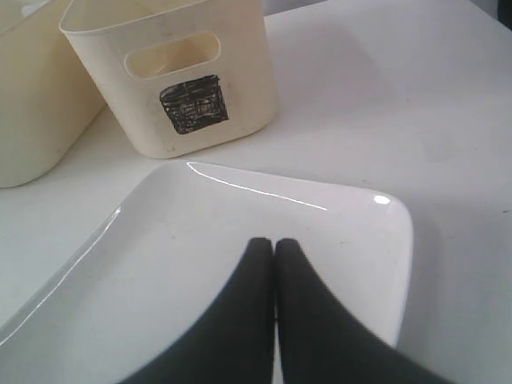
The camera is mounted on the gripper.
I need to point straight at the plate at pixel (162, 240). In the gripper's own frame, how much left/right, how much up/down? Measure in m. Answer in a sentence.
Move the gripper 0.085 m to the left and 0.127 m down.
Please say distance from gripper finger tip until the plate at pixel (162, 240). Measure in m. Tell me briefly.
The gap is 0.267 m.
